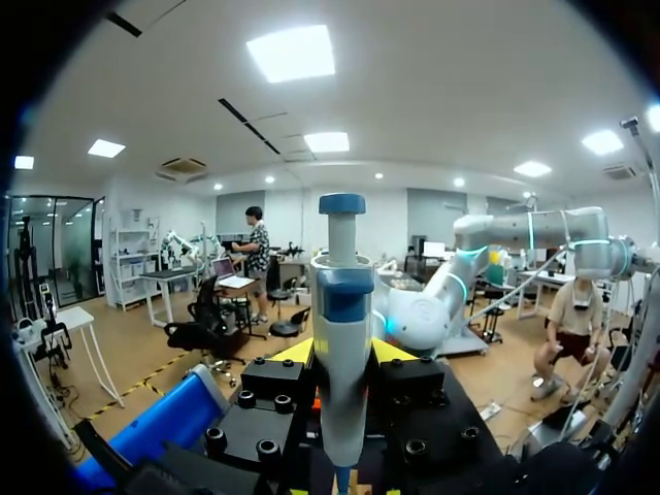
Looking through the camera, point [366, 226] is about 17.3 feet away.
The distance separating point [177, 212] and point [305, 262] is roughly 11.4 feet.
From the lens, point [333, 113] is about 6.9 feet away.
